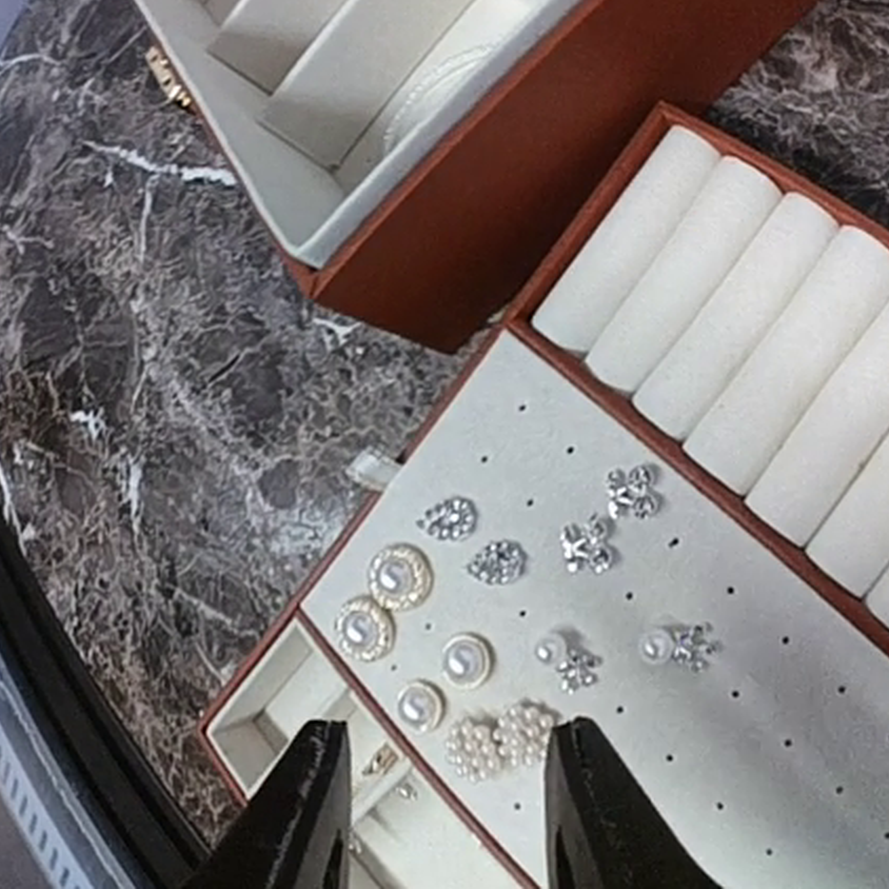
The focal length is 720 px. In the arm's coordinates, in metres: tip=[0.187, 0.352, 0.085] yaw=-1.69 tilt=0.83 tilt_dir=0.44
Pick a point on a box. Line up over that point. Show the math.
Box: at (416, 93)
Where the gripper would land: (574, 689)
Gap right in the image ≈ -0.049 m
Gap up in the image ≈ 0.162 m
Image right, in the arm's axes = (cos(yaw), sin(yaw)) = (cos(-1.69), sin(-1.69)) = (-0.119, -0.993)
Image up, in the arm's axes = (-sin(yaw), cos(yaw)) = (0.993, -0.119)
Move = gap right × image right + gap up × image up = -0.049 × (-0.119, -0.993) + 0.162 × (0.993, -0.119) = (0.167, 0.029) m
New position = tip + move = (0.187, 0.352) + (0.167, 0.029) = (0.354, 0.381) m
Distance to move = √(0.167² + 0.029²) = 0.169 m
Lined up before moving (within 0.02 m)? 0.169 ≥ 0.02, so no
